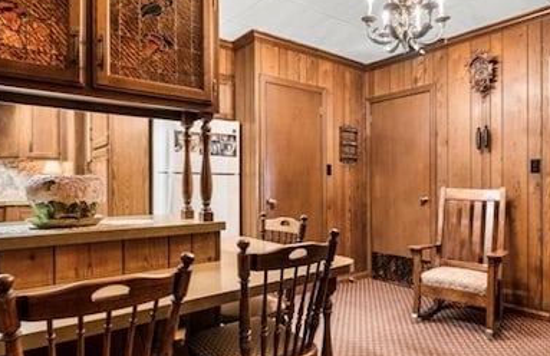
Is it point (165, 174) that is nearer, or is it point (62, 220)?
point (62, 220)

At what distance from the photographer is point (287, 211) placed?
429cm

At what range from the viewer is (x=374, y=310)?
3651 millimetres

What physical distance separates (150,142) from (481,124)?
3148mm

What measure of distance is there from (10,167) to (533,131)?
195 inches

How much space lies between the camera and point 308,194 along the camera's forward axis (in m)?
4.45

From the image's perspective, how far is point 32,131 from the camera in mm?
4250

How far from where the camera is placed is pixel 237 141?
13.4ft

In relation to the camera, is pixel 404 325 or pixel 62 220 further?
pixel 404 325

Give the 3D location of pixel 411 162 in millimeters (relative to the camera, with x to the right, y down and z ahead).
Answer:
(1523, -164, 4438)

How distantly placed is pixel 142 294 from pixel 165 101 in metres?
1.04

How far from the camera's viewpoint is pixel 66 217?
67.3 inches

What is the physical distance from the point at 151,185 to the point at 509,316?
3.43 meters

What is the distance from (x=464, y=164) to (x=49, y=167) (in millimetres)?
4182

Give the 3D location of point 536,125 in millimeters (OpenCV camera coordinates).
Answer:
(2271, -453, 3397)

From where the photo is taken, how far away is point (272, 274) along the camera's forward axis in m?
1.84

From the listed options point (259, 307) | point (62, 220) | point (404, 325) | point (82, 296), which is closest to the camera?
point (82, 296)

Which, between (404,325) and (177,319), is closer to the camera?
(177,319)

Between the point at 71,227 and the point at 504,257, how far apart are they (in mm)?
3255

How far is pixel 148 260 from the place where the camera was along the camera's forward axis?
1810 mm

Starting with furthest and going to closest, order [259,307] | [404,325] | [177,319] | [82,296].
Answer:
[404,325] → [259,307] → [177,319] → [82,296]

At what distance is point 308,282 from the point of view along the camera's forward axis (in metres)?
1.62

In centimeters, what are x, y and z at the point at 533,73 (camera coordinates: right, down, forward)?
(226, -91, 343)
